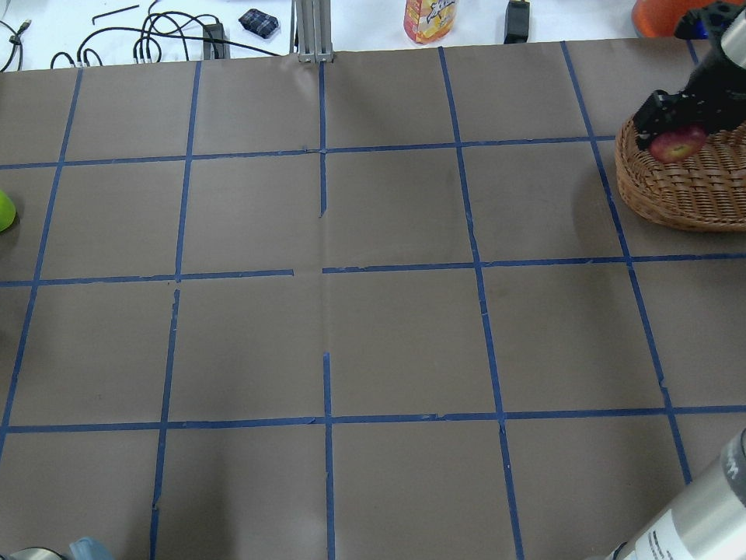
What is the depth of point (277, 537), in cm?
72.4
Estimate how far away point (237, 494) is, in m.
0.749
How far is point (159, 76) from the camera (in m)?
1.084
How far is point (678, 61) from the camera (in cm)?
102.5
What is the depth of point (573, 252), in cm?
87.1
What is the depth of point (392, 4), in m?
1.229
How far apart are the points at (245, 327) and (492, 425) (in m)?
0.393
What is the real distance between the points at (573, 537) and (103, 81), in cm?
111.9
